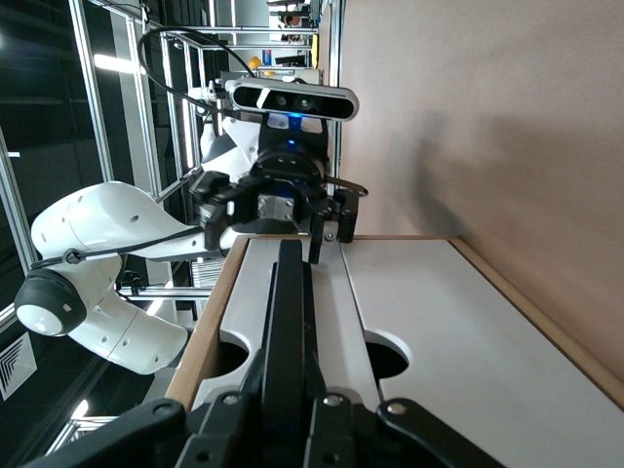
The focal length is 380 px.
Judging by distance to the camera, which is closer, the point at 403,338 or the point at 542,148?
the point at 403,338

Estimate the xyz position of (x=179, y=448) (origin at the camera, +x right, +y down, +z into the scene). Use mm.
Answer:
(-38, 60, 105)

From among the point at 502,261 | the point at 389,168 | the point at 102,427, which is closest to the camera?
the point at 102,427

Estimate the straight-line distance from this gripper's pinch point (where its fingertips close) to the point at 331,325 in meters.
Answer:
0.052

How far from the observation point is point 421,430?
10.3cm

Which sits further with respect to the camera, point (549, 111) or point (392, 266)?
point (392, 266)

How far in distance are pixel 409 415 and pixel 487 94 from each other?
0.272 metres

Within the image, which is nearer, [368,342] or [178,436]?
[178,436]

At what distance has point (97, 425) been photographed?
1661mm

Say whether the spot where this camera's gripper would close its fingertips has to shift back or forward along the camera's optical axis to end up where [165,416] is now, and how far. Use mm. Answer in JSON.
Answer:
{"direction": "back", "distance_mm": 58}

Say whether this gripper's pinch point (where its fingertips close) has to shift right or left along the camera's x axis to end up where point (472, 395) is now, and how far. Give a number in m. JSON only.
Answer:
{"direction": "right", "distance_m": 0.080}

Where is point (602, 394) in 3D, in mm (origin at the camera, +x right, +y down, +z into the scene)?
(126, 70, 164)

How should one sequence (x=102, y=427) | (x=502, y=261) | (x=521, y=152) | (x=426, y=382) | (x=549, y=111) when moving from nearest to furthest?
(x=102, y=427) → (x=426, y=382) → (x=549, y=111) → (x=521, y=152) → (x=502, y=261)

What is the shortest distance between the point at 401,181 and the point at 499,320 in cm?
35.5

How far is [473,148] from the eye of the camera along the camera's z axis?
32.2 centimetres

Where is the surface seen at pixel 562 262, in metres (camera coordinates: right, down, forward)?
(0.141, 0.015, 0.212)

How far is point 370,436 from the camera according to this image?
4.28 inches

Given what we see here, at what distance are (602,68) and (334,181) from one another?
192 millimetres

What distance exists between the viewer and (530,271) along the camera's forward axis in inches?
9.51

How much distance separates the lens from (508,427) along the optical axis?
0.148 metres

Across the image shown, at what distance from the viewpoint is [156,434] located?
0.102 m

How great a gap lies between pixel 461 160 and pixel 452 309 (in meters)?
0.170

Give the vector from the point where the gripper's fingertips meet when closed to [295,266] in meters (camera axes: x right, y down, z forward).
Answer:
(0.001, -0.043, 0.042)

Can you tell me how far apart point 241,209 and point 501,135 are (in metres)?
0.206

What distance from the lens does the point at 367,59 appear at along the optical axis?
81.4 centimetres

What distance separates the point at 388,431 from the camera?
0.348ft

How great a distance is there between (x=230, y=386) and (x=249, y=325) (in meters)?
0.048
